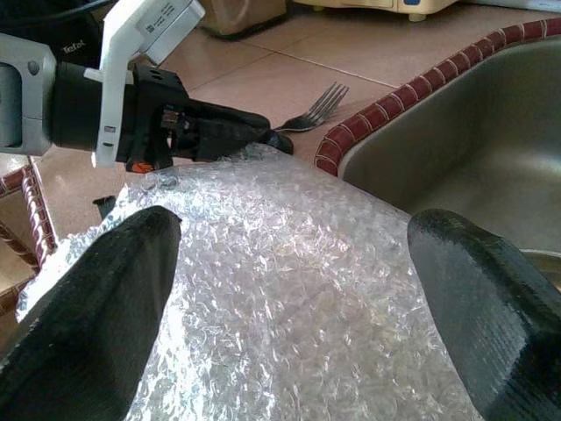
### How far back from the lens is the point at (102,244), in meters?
0.073 m

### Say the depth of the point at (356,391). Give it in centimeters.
11.1 cm

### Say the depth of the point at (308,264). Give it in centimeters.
15.1 cm

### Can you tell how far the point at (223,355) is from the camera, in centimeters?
12.8 cm

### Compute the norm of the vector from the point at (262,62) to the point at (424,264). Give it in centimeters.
37.8 cm

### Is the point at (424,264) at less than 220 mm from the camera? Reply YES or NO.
YES

